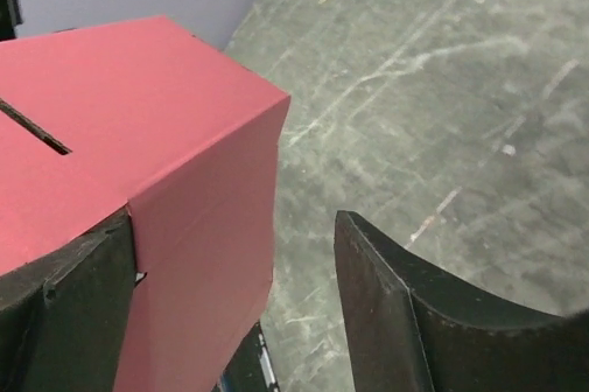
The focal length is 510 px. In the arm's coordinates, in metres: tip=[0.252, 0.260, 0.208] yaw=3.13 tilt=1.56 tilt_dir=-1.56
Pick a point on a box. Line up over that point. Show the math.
Box: at (47, 131)
Spot straight below the gripper: (578, 350)
Error right in the image ≈ -0.020 m
Error up in the image ≈ 0.020 m
Image right, in the arm's axes = (cos(yaw), sin(yaw)) = (cos(3.13), sin(3.13)) = (-1.000, 0.012)
Image up, in the arm's axes = (-sin(yaw), cos(yaw)) = (-0.012, -1.000)
Move = error right · image right + error up · image up = -0.020 · (-1.000, 0.012) + 0.020 · (-0.012, -1.000) = (0.020, -0.020) m
Target = tip + move = (0.252, 0.260) + (0.020, -0.020) = (0.272, 0.240) m
Distance to move = √(0.020² + (-0.020)²) = 0.028 m
Lined up before the move (within 0.02 m)? 0.028 ≥ 0.02, so no
